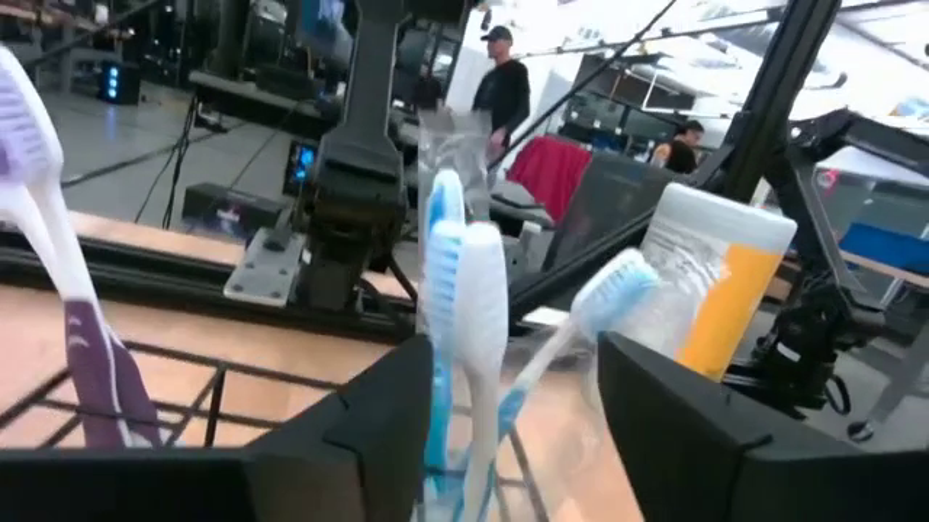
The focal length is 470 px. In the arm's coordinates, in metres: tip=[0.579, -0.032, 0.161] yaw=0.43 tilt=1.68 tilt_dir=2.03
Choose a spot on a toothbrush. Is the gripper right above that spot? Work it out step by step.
Toothbrush: pixel (102, 361)
Spot straight below the gripper: below the image
Offset right in the image ~ -0.111 m
Offset up in the image ~ 0.026 m
Image right, in the arm's axes = (cos(yaw), sin(yaw)) = (cos(0.43), sin(0.43)) = (0.909, 0.417)
Image up, in the arm's axes = (-sin(yaw), cos(yaw)) = (-0.417, 0.909)
Move = offset right * image right + offset up * image up = -0.111 * (0.909, 0.417) + 0.026 * (-0.417, 0.909) = (-0.112, -0.023) m
Goal = tip + move = (0.579, -0.032) + (-0.112, -0.023) = (0.467, -0.055) m
Distance to move = sqrt((-0.112)**2 + (-0.023)**2) = 0.114 m
Lined up (within 0.02 m)? 0.114 >= 0.02, so no
